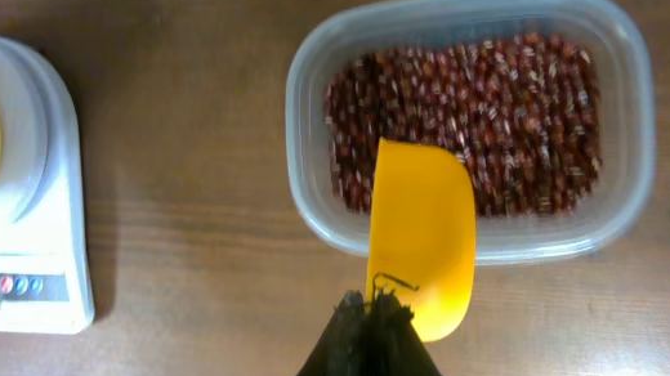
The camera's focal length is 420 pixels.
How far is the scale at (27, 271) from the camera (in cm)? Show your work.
Physical span: about 21.1 cm
Opposite edges: (30, 49), (30, 331)
Apparent span = 331 - 49 = 282 px
Depth = focal length * physical span / apparent span = 420 * 21.1 / 282 = 31.4 cm
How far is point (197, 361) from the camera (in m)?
0.298
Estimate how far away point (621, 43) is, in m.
0.172
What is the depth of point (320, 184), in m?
0.212
